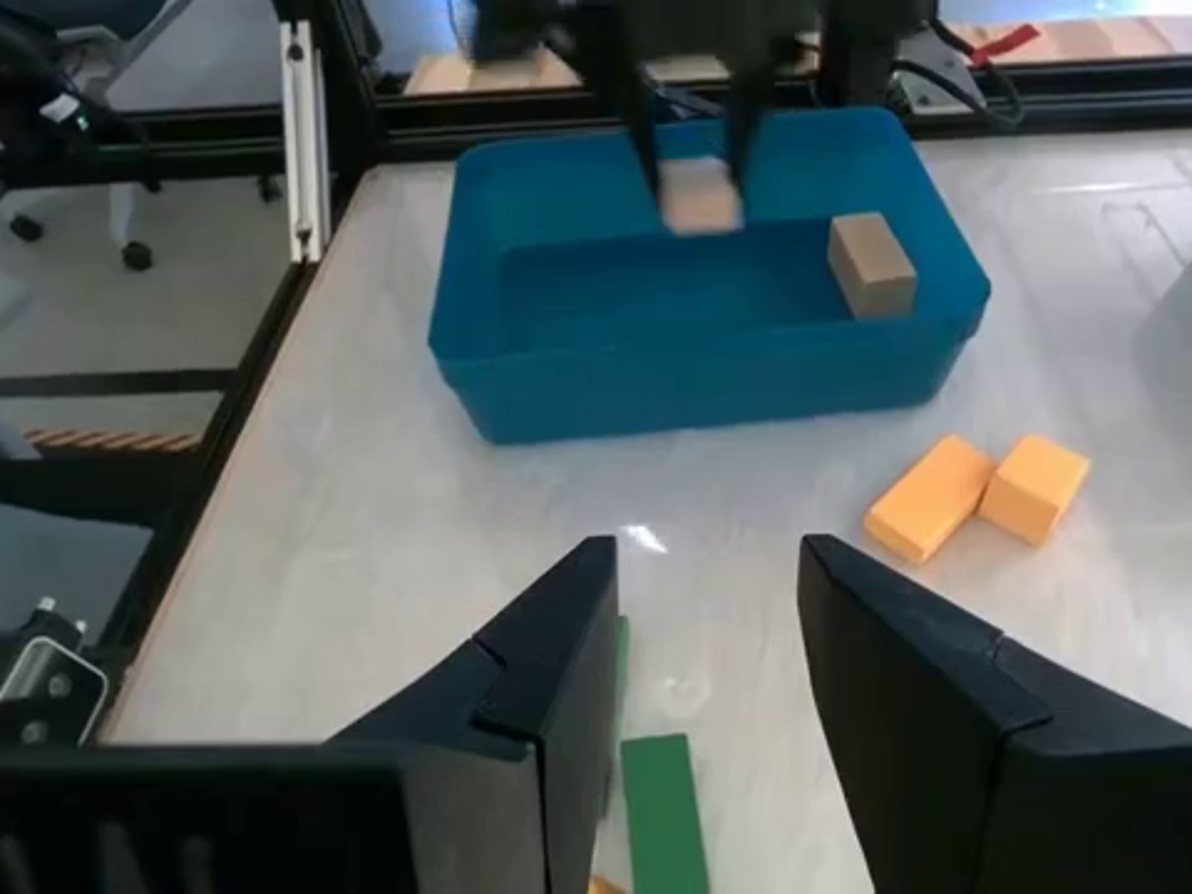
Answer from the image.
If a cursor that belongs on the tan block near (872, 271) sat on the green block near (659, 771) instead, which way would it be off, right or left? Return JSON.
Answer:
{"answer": "left"}
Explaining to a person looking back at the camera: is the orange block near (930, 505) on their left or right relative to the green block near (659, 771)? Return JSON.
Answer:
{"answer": "left"}
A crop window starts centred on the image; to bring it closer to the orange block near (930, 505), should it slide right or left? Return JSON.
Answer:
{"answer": "right"}
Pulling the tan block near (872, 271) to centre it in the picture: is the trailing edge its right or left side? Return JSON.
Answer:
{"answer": "right"}
